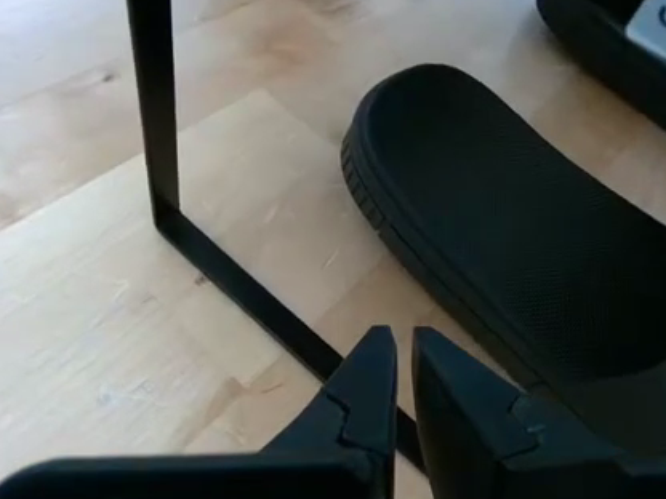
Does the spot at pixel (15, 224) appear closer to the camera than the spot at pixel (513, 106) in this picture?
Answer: Yes.
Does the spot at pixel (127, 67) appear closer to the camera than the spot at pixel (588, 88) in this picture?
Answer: Yes.
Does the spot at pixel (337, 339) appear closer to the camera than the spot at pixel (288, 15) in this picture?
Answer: Yes.
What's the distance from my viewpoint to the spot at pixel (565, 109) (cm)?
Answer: 28cm, roughly.
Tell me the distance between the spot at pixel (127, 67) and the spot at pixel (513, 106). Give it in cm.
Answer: 19cm
